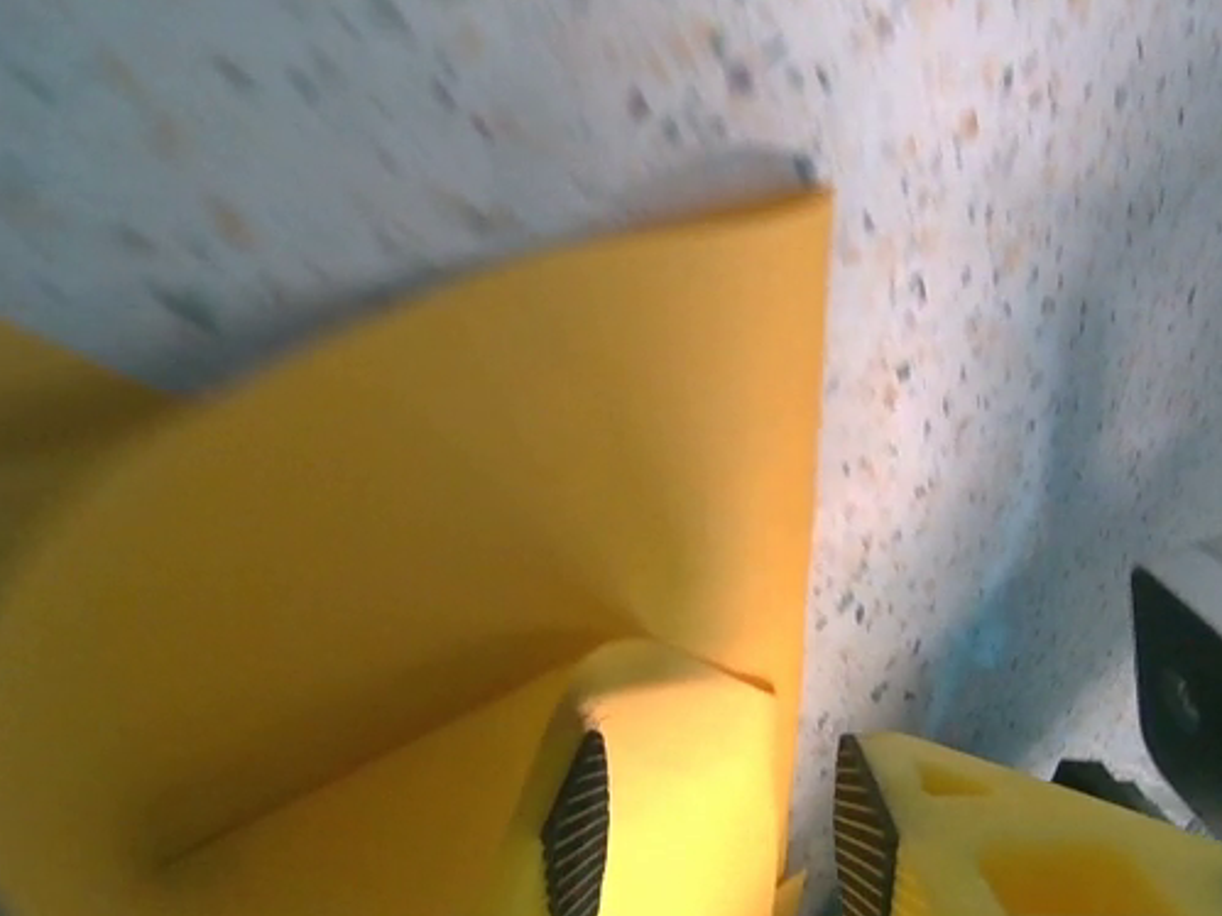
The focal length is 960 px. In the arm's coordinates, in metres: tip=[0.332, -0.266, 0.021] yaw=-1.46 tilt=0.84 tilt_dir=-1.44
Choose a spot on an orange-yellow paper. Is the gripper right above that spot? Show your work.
Orange-yellow paper: pixel (277, 672)
Going straight down, the gripper lands at: (667, 741)
Offset right in the picture ≈ -0.034 m
Offset up in the picture ≈ 0.030 m
Picture right, in the arm's axes = (cos(yaw), sin(yaw)) = (cos(-1.46), sin(-1.46)) = (0.111, -0.994)
Picture up, in the arm's axes = (-sin(yaw), cos(yaw)) = (0.994, 0.111)
Move = offset right * picture right + offset up * picture up = -0.034 * (0.111, -0.994) + 0.030 * (0.994, 0.111) = (0.026, 0.037) m
Target = tip + move = (0.332, -0.266) + (0.026, 0.037) = (0.358, -0.229) m
Distance to move = sqrt(0.026^2 + 0.037^2) = 0.045 m
Lined up (within 0.02 m)? 0.045 >= 0.02, so no
